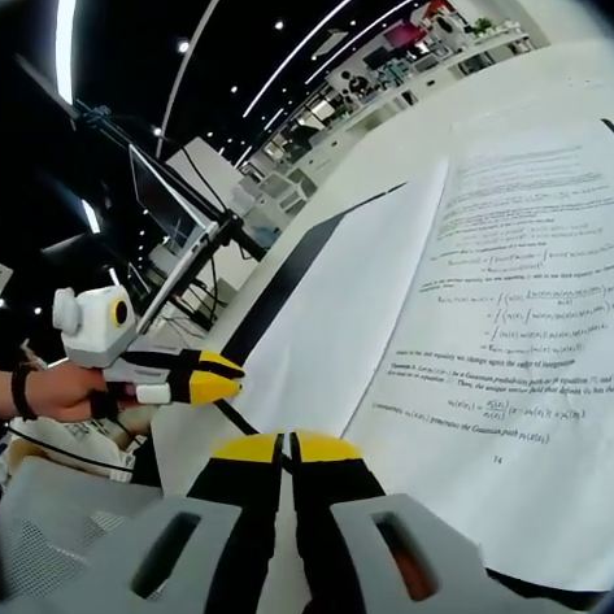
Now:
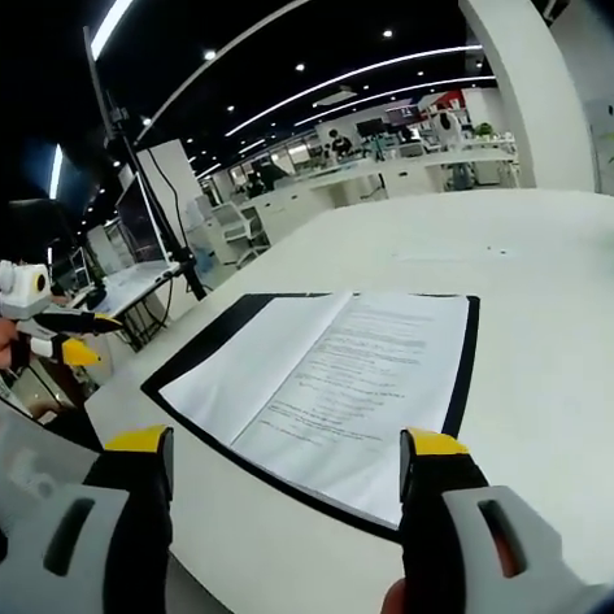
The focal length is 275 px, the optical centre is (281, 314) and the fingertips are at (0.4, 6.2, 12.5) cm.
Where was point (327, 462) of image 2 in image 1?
[583, 482]
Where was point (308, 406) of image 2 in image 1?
[476, 345]
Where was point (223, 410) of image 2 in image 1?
[303, 398]
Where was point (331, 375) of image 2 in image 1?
[492, 266]
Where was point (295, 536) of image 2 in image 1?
out of view
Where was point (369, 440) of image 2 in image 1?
out of view
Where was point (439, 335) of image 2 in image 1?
[606, 161]
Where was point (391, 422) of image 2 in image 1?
out of view
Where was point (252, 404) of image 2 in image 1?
[356, 373]
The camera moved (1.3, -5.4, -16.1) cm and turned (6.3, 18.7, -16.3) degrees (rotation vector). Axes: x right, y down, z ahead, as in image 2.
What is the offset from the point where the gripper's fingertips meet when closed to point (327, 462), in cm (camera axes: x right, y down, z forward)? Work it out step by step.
Same point in image 1: (583, 482)
Lens distortion: too large to triangulate
Depth ≈ 20.4 cm
Right of the camera ≈ 3.9 cm
Down from the camera ≈ 12.4 cm
From the fingertips = (right, down, depth) − fingertips = (3.9, 12.4, 20.4) − (0.4, 6.2, 12.5) = (3.5, 6.2, 7.9) cm
If I closed now, would that point be between the fingertips? no
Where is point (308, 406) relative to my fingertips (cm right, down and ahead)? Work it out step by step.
Same point in image 1: (476, 345)
Lens distortion: too large to triangulate
Depth ≈ 27.2 cm
Right of the camera ≈ 2.8 cm
Down from the camera ≈ 9.5 cm
From the fingertips = (right, down, depth) − fingertips = (2.8, 9.5, 27.2) − (0.4, 6.2, 12.5) = (2.4, 3.3, 14.7) cm
If I closed now, would that point be between the fingertips? no
